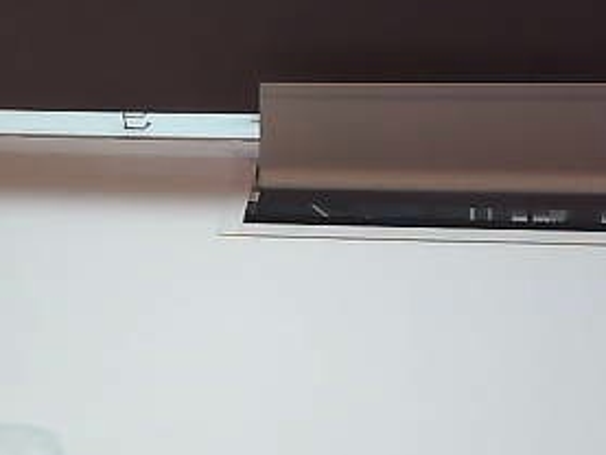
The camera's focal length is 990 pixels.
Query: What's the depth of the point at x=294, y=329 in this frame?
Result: Maybe 46.2 centimeters.
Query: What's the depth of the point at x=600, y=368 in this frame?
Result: Maybe 43.5 centimeters.
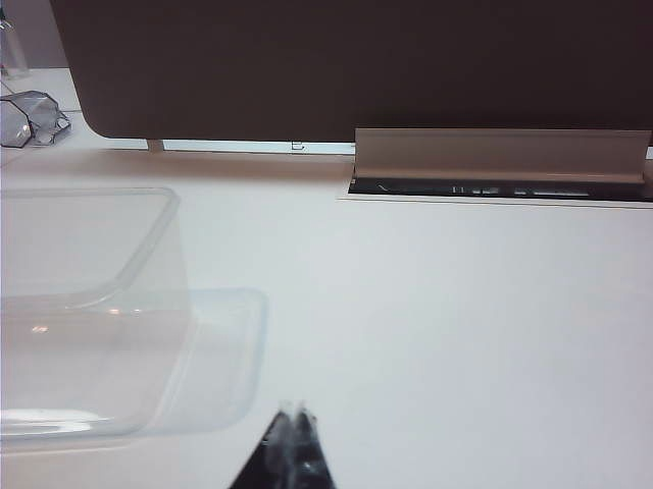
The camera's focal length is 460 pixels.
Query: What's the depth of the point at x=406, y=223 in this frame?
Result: Maybe 49.9 centimeters.
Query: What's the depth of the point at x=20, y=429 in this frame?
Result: Maybe 27.9 centimeters.
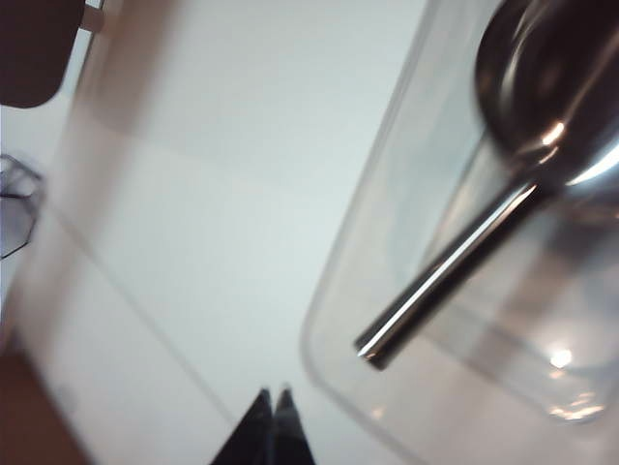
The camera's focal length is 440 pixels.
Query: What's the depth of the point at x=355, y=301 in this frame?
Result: Maybe 29.2 centimeters.
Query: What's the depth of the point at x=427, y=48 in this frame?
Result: Maybe 25.8 centimeters.
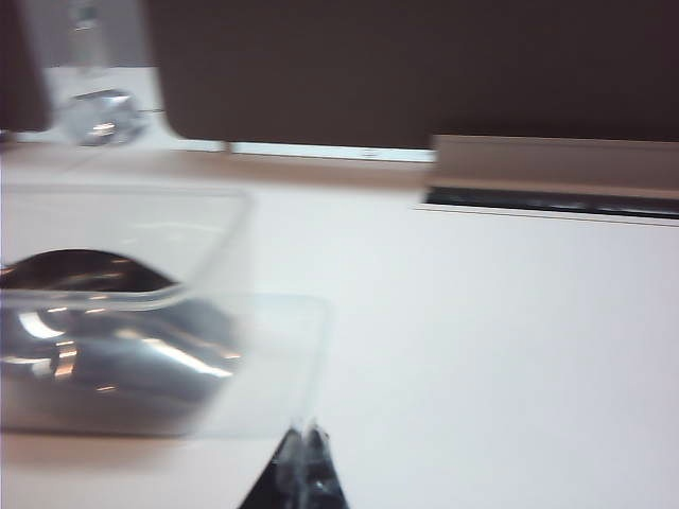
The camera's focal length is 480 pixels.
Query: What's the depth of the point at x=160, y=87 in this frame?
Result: Maybe 69.1 centimeters.
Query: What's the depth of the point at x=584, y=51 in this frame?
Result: Maybe 54.0 centimeters.
